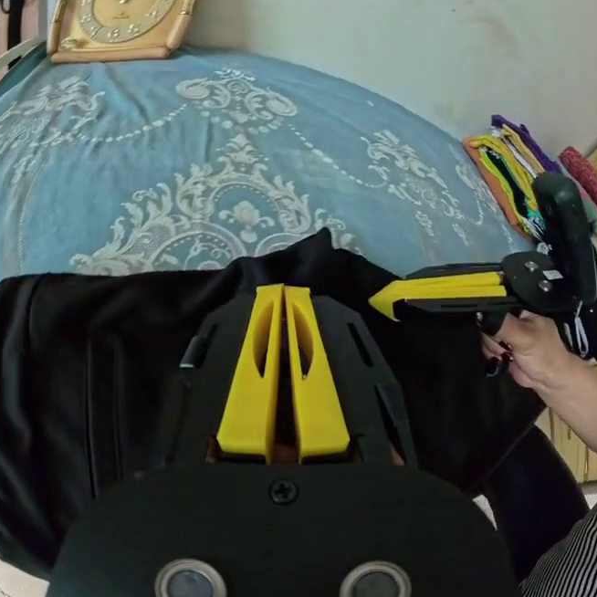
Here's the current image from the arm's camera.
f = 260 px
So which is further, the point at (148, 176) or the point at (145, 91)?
point at (145, 91)

